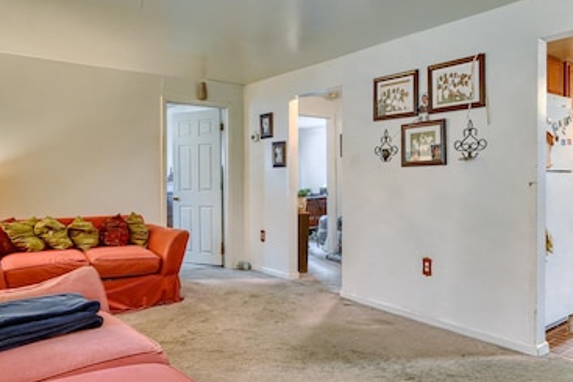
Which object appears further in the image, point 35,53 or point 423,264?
point 35,53

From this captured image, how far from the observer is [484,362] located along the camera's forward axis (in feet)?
8.96

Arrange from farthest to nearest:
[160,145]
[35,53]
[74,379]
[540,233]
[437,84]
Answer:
[160,145]
[35,53]
[437,84]
[540,233]
[74,379]

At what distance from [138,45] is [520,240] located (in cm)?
346

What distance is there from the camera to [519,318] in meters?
2.90

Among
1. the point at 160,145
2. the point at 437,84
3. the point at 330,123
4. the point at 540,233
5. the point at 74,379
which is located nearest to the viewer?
the point at 74,379

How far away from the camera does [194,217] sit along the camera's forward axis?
6023 mm

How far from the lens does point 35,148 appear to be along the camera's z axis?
454 cm

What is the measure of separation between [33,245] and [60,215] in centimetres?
69

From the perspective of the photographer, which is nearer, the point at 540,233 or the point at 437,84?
the point at 540,233

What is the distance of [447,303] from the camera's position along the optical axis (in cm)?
334

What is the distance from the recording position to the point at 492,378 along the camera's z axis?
2.51 m

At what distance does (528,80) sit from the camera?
282 cm

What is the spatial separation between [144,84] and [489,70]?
3.61 metres

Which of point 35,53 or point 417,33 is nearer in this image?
point 417,33

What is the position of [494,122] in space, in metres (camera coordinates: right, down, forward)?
(1.42, -0.47, 3.02)

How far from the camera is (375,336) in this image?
127 inches

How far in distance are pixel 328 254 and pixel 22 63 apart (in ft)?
14.2

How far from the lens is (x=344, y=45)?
3945 millimetres

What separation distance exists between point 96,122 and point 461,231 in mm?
3750

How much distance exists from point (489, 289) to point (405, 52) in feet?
6.38

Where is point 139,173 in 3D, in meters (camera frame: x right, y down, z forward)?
(-1.60, -0.19, 5.10)

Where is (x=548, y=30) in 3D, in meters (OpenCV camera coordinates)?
(1.62, -0.99, 2.69)
